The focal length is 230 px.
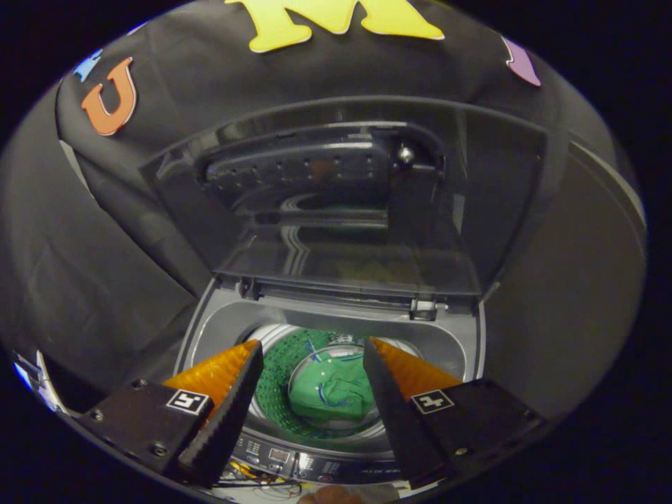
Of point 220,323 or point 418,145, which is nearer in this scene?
point 418,145

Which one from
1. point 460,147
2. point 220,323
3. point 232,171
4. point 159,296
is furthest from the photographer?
point 159,296

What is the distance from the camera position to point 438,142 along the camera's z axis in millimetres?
130

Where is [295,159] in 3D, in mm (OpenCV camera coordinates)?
(-29, -78, 151)

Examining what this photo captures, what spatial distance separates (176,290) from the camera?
0.844 metres

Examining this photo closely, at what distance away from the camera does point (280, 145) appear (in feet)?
0.472

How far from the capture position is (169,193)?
18.6 cm

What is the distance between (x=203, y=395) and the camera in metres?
0.061

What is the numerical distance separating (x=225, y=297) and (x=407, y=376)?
10.16 inches

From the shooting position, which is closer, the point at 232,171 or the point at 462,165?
the point at 462,165

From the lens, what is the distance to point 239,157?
0.153m

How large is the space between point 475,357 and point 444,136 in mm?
245

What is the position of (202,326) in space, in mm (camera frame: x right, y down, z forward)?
(-170, 111, 239)

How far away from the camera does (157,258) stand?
2.432ft

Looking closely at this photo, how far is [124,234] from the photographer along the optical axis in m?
0.578

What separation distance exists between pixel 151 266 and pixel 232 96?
32.50 inches

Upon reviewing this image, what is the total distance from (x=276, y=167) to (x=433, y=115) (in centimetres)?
12.6
